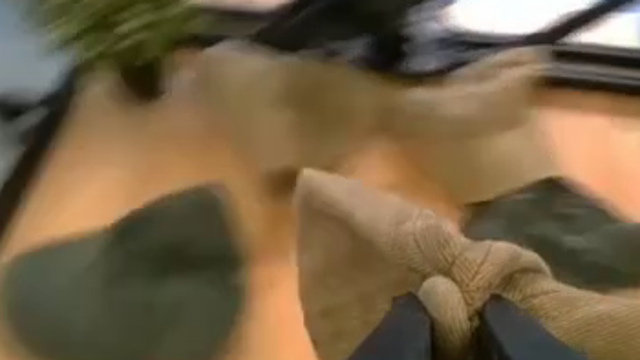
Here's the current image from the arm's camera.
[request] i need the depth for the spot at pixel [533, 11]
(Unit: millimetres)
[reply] approximately 837 millimetres
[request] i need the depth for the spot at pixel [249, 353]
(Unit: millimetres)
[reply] approximately 531 millimetres
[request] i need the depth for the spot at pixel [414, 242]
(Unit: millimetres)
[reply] approximately 125 millimetres
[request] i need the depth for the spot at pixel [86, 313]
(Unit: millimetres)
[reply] approximately 516 millimetres
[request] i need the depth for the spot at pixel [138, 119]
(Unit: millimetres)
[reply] approximately 708 millimetres
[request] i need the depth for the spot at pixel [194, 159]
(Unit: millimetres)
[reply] approximately 672 millimetres
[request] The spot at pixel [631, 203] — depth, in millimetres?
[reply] approximately 639 millimetres
